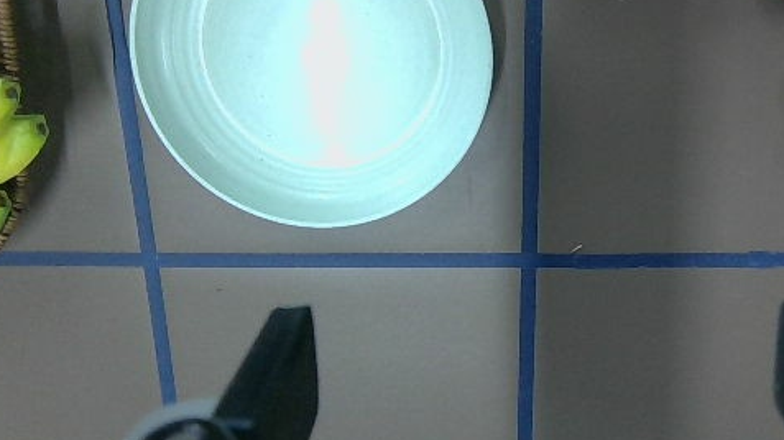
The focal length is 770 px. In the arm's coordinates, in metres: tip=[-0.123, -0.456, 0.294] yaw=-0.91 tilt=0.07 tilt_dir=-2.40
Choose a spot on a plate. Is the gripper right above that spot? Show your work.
Plate: pixel (309, 35)
Where the gripper would land: (517, 58)
Offset right in the image ≈ -0.118 m
Offset up in the image ≈ 0.017 m
Image right, in the arm's axes = (cos(yaw), sin(yaw)) = (cos(-0.91), sin(-0.91)) = (0.614, -0.790)
Image up, in the arm's axes = (-sin(yaw), cos(yaw)) = (0.790, 0.614)
Move = offset right × image right + offset up × image up = -0.118 × (0.614, -0.790) + 0.017 × (0.790, 0.614) = (-0.059, 0.104) m
New position = tip + move = (-0.123, -0.456) + (-0.059, 0.104) = (-0.182, -0.352) m
Length of the move = √((-0.059)² + 0.104²) = 0.120 m
Lined up (within 0.02 m)? 0.120 ≥ 0.02, so no
